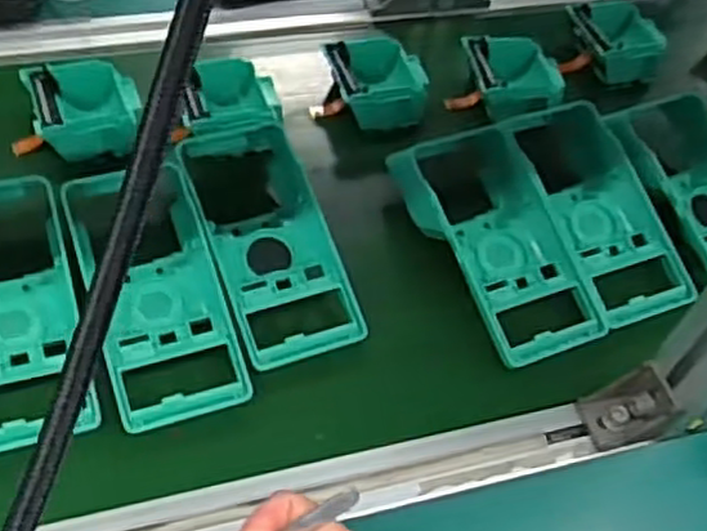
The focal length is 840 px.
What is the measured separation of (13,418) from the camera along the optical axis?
0.473 metres

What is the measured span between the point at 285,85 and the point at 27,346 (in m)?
0.336

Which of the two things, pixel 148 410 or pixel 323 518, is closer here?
pixel 323 518

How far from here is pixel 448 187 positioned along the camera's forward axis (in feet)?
2.289

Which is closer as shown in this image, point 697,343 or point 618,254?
point 697,343

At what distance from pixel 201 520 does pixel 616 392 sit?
0.269 meters

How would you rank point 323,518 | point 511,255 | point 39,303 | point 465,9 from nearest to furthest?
point 323,518 < point 39,303 < point 511,255 < point 465,9

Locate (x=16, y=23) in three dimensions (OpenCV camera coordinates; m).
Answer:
(-0.295, -0.211, 0.726)

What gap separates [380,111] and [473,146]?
7.8 centimetres

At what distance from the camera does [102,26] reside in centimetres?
72.0

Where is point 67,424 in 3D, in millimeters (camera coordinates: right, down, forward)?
(-49, 27, 141)

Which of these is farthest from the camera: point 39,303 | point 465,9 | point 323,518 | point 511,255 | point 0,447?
point 465,9

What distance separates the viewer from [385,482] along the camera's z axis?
0.488 metres

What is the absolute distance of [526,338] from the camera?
1.833ft

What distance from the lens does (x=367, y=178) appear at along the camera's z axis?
0.651 meters

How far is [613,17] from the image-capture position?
2.659ft

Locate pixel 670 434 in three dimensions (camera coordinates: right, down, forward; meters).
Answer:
(0.194, 0.104, 0.522)

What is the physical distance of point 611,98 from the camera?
0.797 m

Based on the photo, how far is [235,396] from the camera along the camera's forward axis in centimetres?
50.6

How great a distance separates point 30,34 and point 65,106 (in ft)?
0.394

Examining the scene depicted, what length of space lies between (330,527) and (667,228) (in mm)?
360

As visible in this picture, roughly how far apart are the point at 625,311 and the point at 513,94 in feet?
0.679

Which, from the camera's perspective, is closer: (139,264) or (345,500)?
(345,500)
